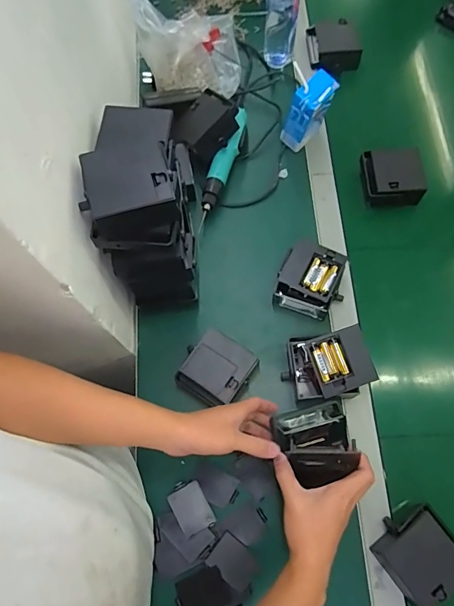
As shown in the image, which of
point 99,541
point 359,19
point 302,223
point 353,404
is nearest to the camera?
point 99,541

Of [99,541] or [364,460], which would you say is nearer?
[99,541]

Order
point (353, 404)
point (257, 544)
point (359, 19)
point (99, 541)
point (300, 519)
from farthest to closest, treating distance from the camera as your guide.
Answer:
point (359, 19) > point (353, 404) > point (257, 544) > point (300, 519) > point (99, 541)

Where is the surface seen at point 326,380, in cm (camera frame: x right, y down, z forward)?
(13.6, 10.7, 54.1)

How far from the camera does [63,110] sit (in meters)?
0.437

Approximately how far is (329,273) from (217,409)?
27.3 centimetres

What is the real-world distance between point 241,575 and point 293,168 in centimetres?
64.2

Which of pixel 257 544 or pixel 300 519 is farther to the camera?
pixel 257 544

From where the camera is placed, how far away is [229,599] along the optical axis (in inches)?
18.58

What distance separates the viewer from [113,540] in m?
0.350

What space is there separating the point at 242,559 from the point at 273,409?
19.6 centimetres

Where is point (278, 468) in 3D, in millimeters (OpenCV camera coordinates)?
(59, 189, 443)

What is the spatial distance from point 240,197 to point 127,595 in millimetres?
588

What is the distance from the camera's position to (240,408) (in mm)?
472

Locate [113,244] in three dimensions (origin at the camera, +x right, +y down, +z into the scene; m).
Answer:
(-0.126, -0.064, 0.462)

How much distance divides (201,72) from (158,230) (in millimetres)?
475

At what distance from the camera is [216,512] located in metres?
0.522

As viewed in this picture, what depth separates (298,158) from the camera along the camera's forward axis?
746 mm

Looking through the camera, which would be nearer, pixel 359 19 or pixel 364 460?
pixel 364 460

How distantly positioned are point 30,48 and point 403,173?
1.794ft

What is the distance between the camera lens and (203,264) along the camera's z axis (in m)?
0.660

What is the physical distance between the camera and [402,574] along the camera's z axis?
1.511ft

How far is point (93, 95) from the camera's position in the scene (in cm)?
52.1
